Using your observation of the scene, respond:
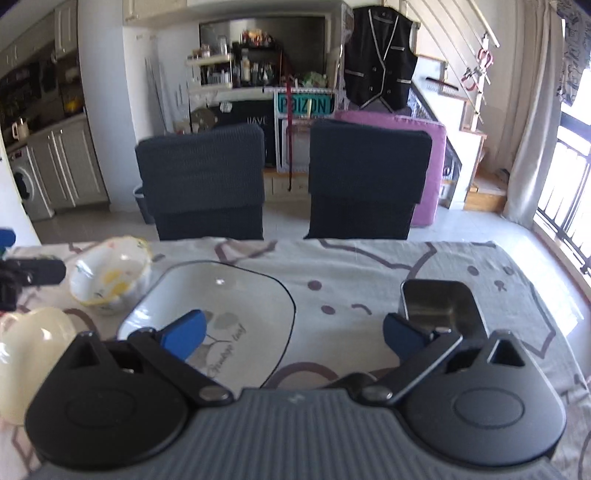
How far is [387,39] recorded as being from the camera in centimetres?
121.8

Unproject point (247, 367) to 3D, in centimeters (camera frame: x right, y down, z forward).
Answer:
(-4.8, 11.5, 25.2)

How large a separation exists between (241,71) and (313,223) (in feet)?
4.33

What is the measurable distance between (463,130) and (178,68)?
230.9 centimetres

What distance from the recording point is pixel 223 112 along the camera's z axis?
165.2 cm

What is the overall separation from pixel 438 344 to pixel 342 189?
82.4 cm

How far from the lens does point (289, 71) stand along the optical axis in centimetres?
166.6

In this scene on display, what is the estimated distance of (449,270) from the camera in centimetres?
36.2

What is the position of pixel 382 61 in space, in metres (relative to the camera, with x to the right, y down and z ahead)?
(0.528, -1.163, 1.307)

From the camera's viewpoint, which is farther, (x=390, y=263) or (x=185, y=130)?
(x=185, y=130)

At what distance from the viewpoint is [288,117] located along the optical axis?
1.61 m

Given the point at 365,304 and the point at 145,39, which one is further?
the point at 145,39

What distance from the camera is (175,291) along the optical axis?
32.8 centimetres

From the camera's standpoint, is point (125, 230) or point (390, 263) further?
point (125, 230)

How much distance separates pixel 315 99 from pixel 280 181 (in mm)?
622

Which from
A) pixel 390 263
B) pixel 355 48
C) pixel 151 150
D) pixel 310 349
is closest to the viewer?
pixel 310 349

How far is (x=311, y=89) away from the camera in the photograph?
1.52m

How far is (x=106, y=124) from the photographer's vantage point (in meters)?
1.50

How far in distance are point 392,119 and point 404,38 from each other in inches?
22.78

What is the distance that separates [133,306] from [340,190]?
2.343 feet

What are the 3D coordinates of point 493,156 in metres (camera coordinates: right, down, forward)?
(2.062, -1.003, 2.167)

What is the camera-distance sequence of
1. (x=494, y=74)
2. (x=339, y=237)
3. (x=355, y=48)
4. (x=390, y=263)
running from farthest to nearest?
(x=494, y=74) → (x=355, y=48) → (x=339, y=237) → (x=390, y=263)

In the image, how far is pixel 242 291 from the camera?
0.33 metres
